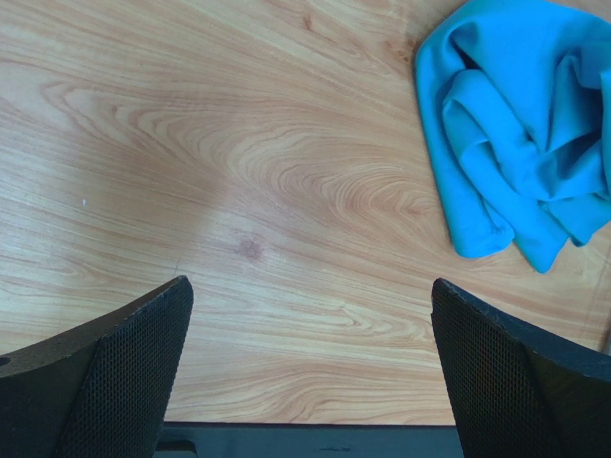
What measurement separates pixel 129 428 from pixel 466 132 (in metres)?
0.264

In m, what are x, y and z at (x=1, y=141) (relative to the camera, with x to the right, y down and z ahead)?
(-0.142, -0.041, 0.195)

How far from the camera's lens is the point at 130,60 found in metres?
0.212

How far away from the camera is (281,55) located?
245 millimetres

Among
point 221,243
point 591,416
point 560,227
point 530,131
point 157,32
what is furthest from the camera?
point 560,227

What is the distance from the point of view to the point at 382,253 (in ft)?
0.993

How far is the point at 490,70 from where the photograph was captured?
0.894 feet

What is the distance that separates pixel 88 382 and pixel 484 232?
30.5 cm

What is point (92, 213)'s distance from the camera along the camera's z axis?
216mm

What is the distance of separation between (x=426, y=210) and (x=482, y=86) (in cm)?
9.5

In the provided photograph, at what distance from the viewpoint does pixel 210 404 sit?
265 millimetres

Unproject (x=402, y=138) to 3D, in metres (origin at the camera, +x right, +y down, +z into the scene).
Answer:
(0.069, -0.064, 0.293)

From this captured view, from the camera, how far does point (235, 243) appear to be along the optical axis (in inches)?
9.96

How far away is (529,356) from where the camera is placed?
0.080 metres

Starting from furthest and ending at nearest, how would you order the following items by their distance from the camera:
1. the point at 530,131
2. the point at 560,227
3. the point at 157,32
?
the point at 560,227 → the point at 530,131 → the point at 157,32

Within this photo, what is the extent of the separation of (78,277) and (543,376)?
0.218 metres

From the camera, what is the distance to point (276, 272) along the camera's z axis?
0.269 meters

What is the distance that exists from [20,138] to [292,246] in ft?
0.512

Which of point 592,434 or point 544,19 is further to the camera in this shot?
point 544,19

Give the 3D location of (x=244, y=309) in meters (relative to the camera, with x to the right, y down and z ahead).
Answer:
(-0.038, 0.051, 0.263)

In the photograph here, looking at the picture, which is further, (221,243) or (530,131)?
(530,131)

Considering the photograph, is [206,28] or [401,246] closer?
[206,28]

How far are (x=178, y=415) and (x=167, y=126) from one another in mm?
174
